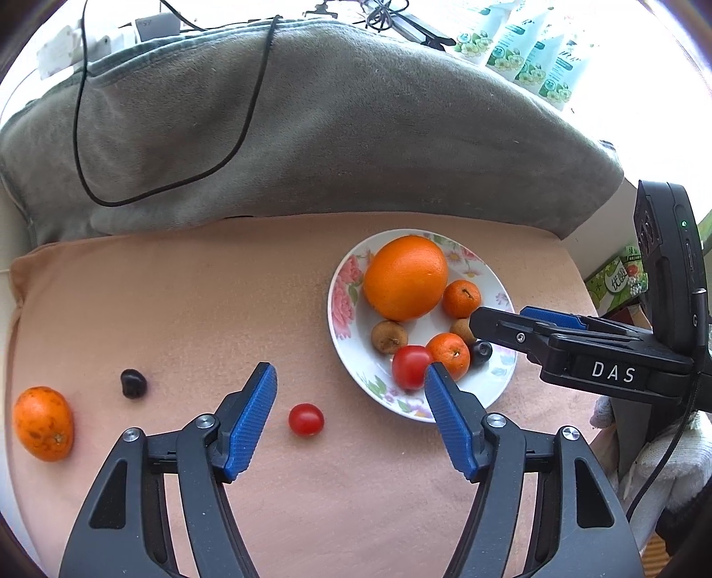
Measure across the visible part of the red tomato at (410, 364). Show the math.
Actual size ≈ 3.3 cm
Endpoints: (401, 387), (419, 345)
Size in the image = √((419 - 401)² + (387 - 345)²) = 46 px
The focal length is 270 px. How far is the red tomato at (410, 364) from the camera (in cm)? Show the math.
Depth = focal length × actual size / size in the image = 270 × 3.3 / 46 = 19.4 cm
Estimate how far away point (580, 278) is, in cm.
33.9
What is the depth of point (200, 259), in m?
0.234
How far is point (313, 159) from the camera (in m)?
0.193
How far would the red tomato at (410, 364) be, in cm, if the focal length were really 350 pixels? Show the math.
Depth = focal length × actual size / size in the image = 350 × 3.3 / 46 = 25.1 cm
